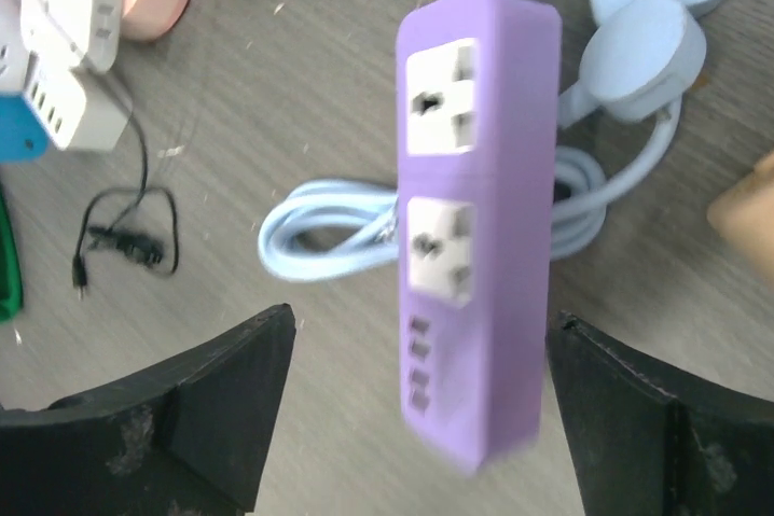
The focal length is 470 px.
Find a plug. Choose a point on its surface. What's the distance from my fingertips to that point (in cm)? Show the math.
Where the fingertips would meet: pixel (418, 319), depth ≈ 14.9 cm
Plug: pixel (644, 55), depth ≈ 14.7 cm
Ahead = object depth − fingertip depth = 14.7 − 14.9 = -0.2 cm
Right of the fingertips ≈ 7.2 cm
Down from the fingertips ≈ -8.4 cm
Distance = √(ahead² + right² + down²) = √((-0.2)² + 7.2² + (-8.4)²) = 11.1 cm
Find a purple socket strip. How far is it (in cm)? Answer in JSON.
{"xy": [479, 44], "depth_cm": 12.6}
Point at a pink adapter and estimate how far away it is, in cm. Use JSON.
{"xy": [139, 28], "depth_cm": 27.1}
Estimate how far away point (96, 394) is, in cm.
8.1
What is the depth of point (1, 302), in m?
0.417
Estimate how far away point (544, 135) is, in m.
0.136
